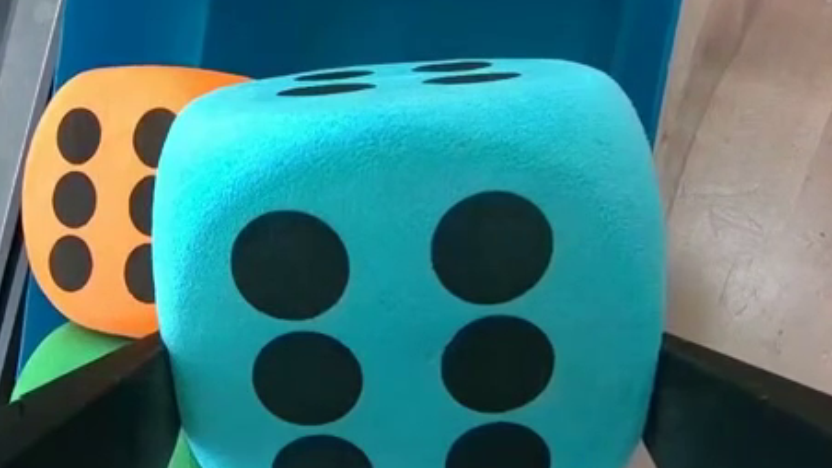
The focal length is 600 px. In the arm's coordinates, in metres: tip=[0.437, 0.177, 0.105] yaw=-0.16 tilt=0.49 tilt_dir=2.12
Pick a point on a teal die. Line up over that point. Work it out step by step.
Teal die: at (409, 304)
Going straight down, the gripper lands at: (410, 347)
Error right in the picture: about 0.005 m
Error up in the picture: about 0.010 m
Picture right, in the arm's axes = (cos(yaw), sin(yaw)) = (cos(-0.16), sin(-0.16)) = (0.987, -0.159)
Picture up, in the arm's axes = (-sin(yaw), cos(yaw)) = (0.159, 0.987)
Move = error right * picture right + error up * picture up = 0.005 * (0.987, -0.159) + 0.010 * (0.159, 0.987) = (0.007, 0.009) m
Goal = tip + move = (0.437, 0.177) + (0.007, 0.009) = (0.444, 0.186) m
Distance to move = sqrt(0.007^2 + 0.009^2) = 0.011 m
Lined up before the move (within 0.02 m)? 0.011 < 0.02, so yes
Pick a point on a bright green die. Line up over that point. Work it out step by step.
Bright green die: at (65, 349)
Going straight down, the gripper lands at: (410, 347)
Error right in the picture: about -0.116 m
Error up in the picture: about -0.012 m
Picture right, in the arm's axes = (cos(yaw), sin(yaw)) = (cos(-0.16), sin(-0.16)) = (0.987, -0.159)
Picture up, in the arm's axes = (-sin(yaw), cos(yaw)) = (0.159, 0.987)
Move = error right * picture right + error up * picture up = -0.116 * (0.987, -0.159) + (-0.012) * (0.159, 0.987) = (-0.116, 0.007) m
Goal = tip + move = (0.437, 0.177) + (-0.116, 0.007) = (0.321, 0.184) m
Distance to move = sqrt((-0.116)^2 + 0.007^2) = 0.116 m
Lined up before the move (within 0.02 m)? 0.116 >= 0.02, so no
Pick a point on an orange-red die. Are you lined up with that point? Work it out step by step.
Orange-red die: at (102, 192)
Going straight down, the gripper lands at: (410, 347)
Error right in the picture: about -0.099 m
Error up in the picture: about 0.035 m
Picture right, in the arm's axes = (cos(yaw), sin(yaw)) = (cos(-0.16), sin(-0.16)) = (0.987, -0.159)
Picture up, in the arm's axes = (-sin(yaw), cos(yaw)) = (0.159, 0.987)
Move = error right * picture right + error up * picture up = -0.099 * (0.987, -0.159) + 0.035 * (0.159, 0.987) = (-0.092, 0.050) m
Goal = tip + move = (0.437, 0.177) + (-0.092, 0.050) = (0.345, 0.227) m
Distance to move = sqrt((-0.092)^2 + 0.050^2) = 0.105 m
Lined up (within 0.02 m)? 0.105 >= 0.02, so no
